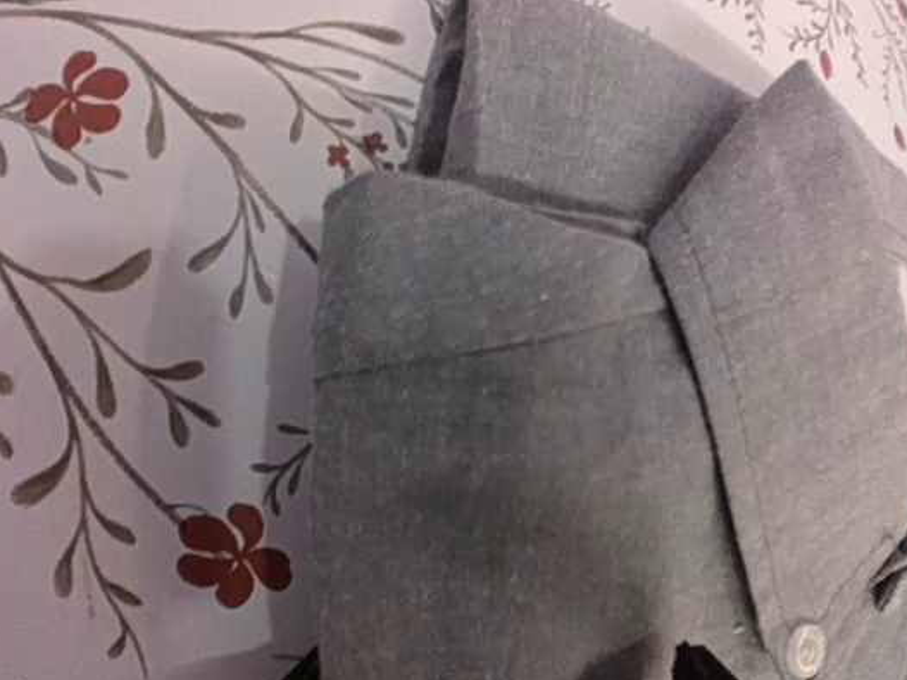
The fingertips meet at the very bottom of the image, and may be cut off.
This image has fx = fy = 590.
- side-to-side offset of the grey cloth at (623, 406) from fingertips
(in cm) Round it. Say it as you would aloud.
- right two centimetres
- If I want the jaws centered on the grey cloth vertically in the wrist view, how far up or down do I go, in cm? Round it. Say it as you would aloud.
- up four centimetres
